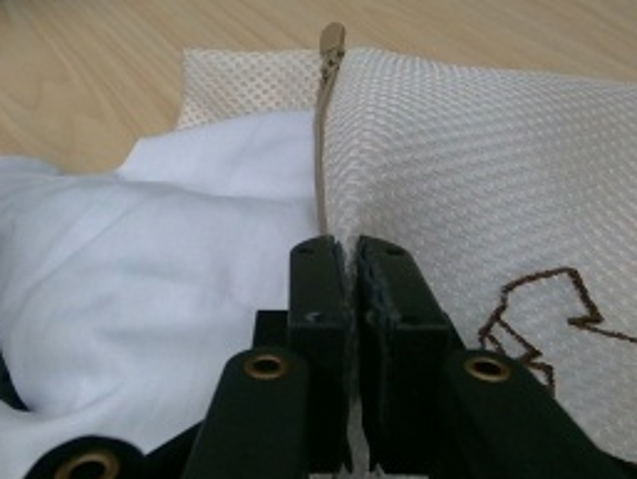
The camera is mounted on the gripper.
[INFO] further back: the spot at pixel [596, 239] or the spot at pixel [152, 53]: spot at pixel [152, 53]
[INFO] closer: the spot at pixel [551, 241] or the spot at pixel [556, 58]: spot at pixel [551, 241]
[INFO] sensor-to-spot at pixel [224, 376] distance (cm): 6.7
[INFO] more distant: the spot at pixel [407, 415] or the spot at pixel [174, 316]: spot at pixel [174, 316]
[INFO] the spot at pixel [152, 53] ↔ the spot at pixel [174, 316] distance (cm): 21.1
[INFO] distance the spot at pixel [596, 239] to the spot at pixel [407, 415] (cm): 14.8
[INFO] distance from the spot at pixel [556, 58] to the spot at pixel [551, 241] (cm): 14.1
